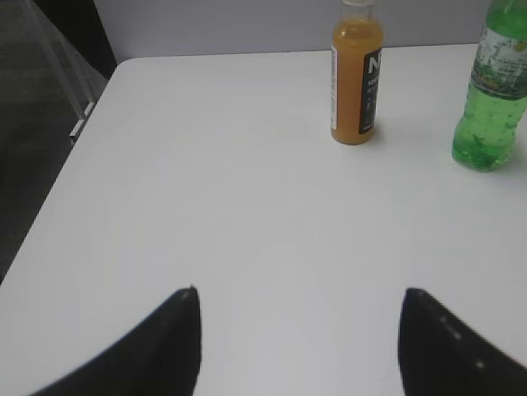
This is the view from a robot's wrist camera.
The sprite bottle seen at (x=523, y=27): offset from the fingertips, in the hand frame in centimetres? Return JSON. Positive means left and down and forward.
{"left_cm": -17.5, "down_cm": -8.0, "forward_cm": 26.9}

